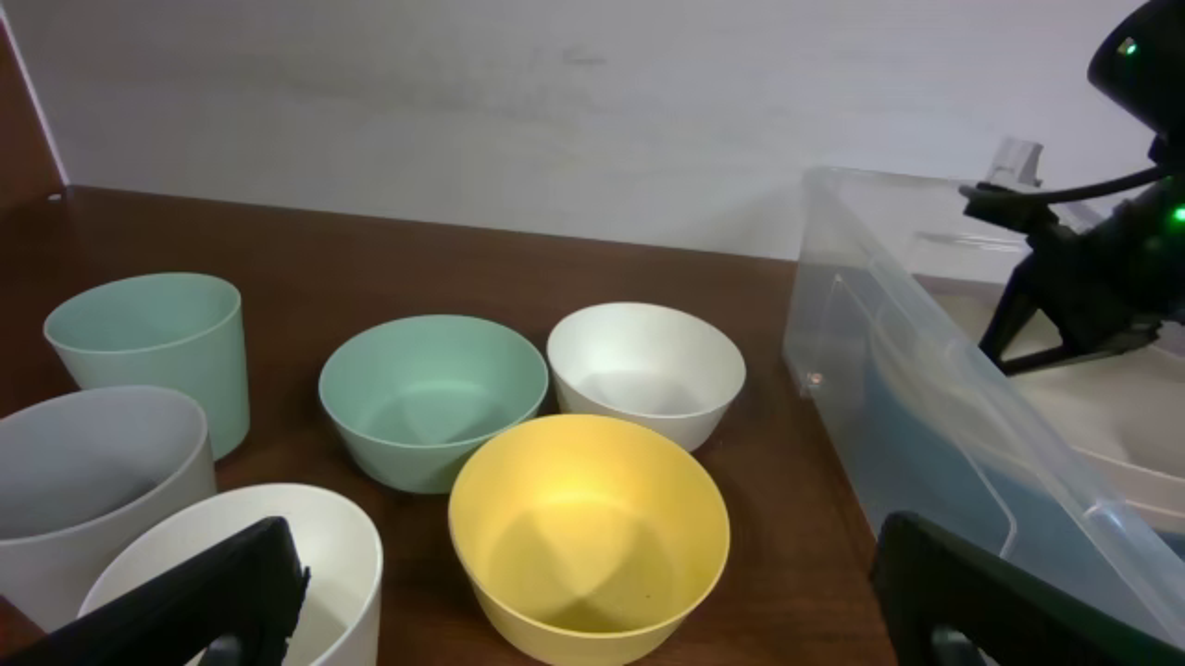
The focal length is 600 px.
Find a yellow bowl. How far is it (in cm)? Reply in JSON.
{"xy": [586, 505], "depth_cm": 30.7}
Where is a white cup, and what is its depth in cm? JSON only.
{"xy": [104, 450], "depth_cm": 23.9}
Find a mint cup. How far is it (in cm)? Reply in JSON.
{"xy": [145, 332], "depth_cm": 31.2}
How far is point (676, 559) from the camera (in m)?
0.277
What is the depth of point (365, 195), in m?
0.606
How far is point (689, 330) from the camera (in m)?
0.399
